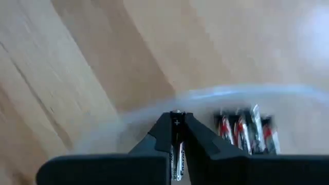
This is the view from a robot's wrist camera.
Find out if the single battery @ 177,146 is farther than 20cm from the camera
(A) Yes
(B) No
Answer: (B) No
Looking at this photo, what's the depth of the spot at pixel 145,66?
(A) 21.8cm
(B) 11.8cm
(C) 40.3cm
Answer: (B) 11.8cm
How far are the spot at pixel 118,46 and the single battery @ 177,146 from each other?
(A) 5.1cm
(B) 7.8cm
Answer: (B) 7.8cm
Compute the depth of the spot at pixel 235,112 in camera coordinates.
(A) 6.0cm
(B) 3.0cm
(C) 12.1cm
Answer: (C) 12.1cm
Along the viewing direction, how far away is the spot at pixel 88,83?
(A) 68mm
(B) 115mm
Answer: (B) 115mm
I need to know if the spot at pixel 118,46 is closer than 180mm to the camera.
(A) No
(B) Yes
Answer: (B) Yes
